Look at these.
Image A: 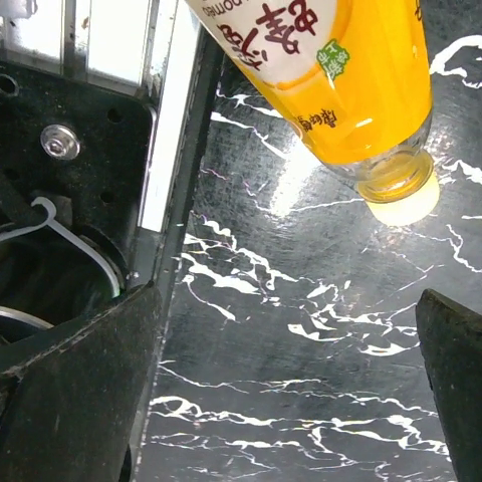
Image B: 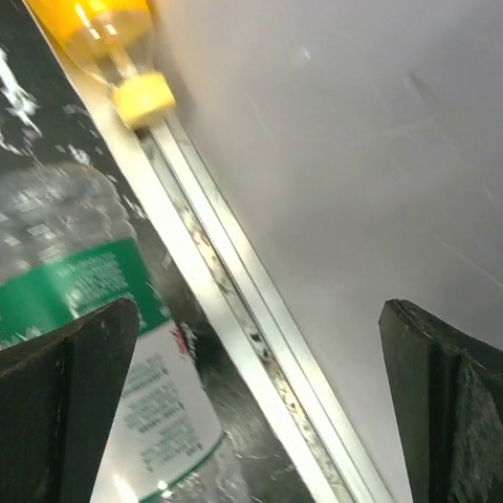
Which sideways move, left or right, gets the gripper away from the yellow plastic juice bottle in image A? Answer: left
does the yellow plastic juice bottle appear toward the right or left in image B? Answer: left
